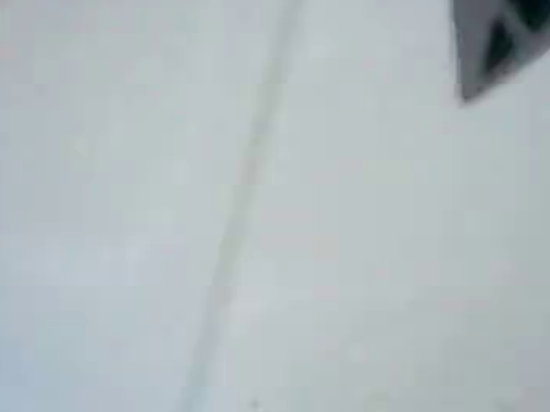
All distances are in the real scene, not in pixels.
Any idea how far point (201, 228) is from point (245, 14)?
~5.7 centimetres.
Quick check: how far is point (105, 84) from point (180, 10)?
~2.8 centimetres.
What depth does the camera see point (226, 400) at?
~19.8 centimetres.
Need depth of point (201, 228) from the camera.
~19.3 centimetres.
